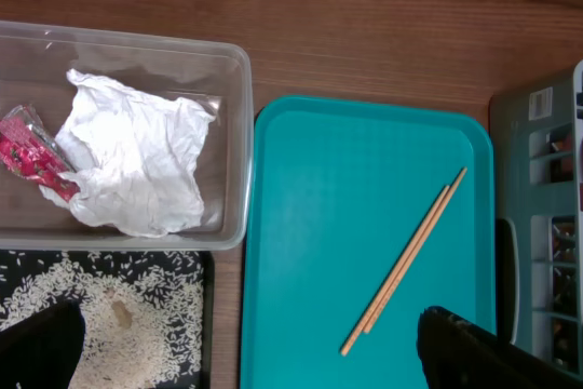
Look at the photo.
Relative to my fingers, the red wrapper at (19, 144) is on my left.
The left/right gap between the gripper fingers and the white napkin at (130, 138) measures thirteen centimetres to the left.
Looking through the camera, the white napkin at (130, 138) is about thirty-seven centimetres away.
